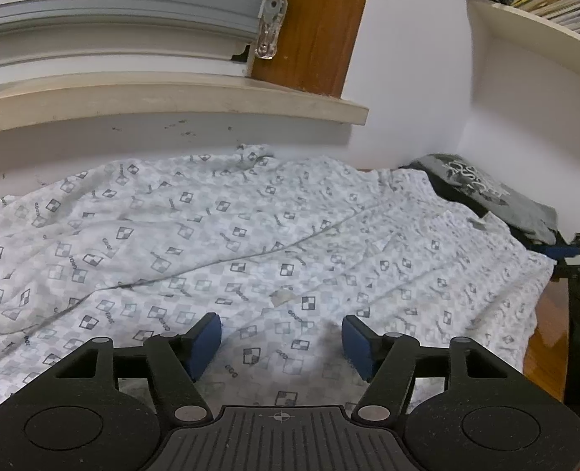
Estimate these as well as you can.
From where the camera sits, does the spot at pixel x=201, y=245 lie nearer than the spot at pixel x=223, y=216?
yes
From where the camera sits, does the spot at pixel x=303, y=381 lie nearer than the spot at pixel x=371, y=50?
yes
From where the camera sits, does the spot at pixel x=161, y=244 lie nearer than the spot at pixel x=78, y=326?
no
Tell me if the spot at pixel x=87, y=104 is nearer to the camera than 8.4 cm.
no
